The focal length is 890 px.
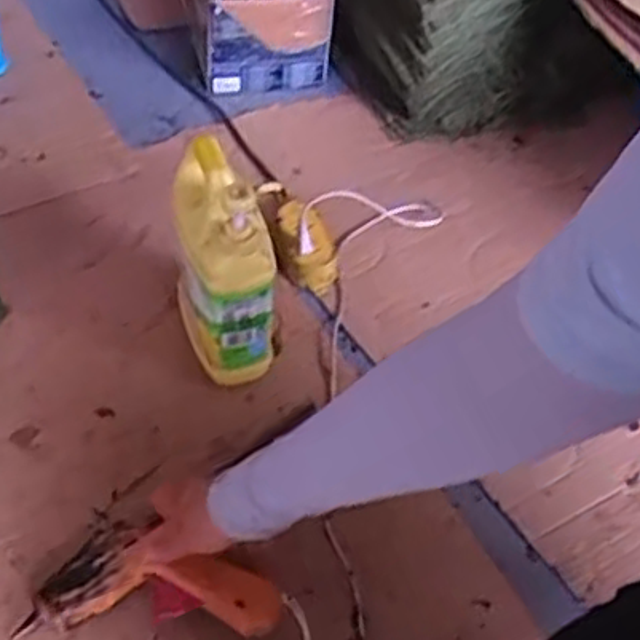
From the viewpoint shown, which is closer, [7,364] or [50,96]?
[7,364]

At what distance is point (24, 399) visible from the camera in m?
0.872

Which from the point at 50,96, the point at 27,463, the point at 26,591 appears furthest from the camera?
the point at 50,96

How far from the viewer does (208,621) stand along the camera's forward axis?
0.732 meters

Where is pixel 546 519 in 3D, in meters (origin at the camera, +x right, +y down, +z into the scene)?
(0.207, 0.184, 0.840)

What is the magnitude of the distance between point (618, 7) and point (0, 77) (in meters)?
0.817

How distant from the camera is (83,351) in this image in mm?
917

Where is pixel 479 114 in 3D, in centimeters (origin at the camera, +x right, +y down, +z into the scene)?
(20.5, -26.7, 120.6)

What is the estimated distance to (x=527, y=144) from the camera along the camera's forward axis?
1187 millimetres

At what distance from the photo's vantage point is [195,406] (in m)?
0.889

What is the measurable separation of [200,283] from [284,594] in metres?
0.279

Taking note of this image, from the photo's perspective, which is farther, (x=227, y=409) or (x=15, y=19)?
(x=15, y=19)

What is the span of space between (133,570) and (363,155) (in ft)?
2.161

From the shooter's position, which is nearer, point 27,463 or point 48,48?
point 27,463

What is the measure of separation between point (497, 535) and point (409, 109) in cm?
60.5

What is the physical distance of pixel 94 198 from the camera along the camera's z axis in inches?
42.22

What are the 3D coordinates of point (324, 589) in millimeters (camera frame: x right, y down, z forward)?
(4, 230, 756)

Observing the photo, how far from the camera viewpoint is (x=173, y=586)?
716mm

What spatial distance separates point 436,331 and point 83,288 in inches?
23.12

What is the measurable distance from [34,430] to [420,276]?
1.511 ft

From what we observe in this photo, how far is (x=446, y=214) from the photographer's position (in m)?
1.129

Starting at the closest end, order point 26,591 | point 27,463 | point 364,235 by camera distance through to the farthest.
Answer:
point 26,591 → point 27,463 → point 364,235

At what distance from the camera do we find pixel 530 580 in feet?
2.625
